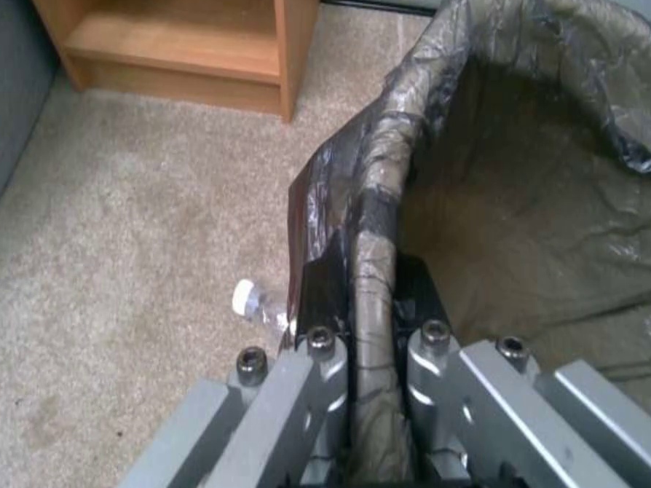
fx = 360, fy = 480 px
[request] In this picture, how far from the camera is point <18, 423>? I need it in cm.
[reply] approximately 38.1 centimeters
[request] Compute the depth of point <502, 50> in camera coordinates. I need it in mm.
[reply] approximately 147 millimeters
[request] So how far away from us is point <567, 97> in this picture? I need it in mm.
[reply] approximately 158 millimeters
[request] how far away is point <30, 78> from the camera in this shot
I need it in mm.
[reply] approximately 547 millimeters
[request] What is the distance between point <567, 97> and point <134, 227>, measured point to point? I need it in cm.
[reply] approximately 49.3 centimeters
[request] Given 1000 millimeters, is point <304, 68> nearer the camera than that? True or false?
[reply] true
